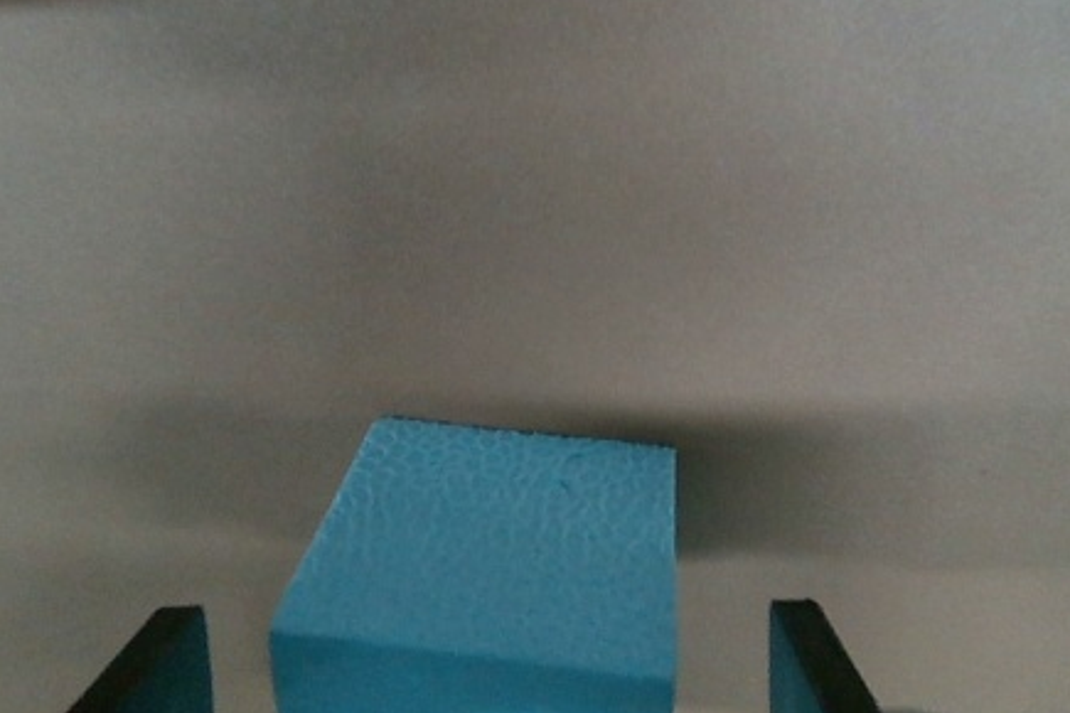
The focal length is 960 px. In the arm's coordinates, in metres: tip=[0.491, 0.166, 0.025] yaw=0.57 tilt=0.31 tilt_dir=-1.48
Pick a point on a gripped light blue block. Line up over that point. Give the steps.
Gripped light blue block: at (475, 625)
Where the gripper would land: (491, 613)
Offset right in the picture ≈ 0.002 m
Offset up in the picture ≈ 0.016 m
Picture right, in the arm's axes = (cos(yaw), sin(yaw)) = (cos(0.57), sin(0.57)) = (0.842, 0.540)
Picture up, in the arm's axes = (-sin(yaw), cos(yaw)) = (-0.540, 0.842)
Move = offset right * picture right + offset up * picture up = 0.002 * (0.842, 0.540) + 0.016 * (-0.540, 0.842) = (-0.007, 0.015) m
Goal = tip + move = (0.491, 0.166) + (-0.007, 0.015) = (0.484, 0.181) m
Distance to move = sqrt((-0.007)^2 + 0.015^2) = 0.017 m
Lined up before the move (within 0.02 m)? 0.017 < 0.02, so yes
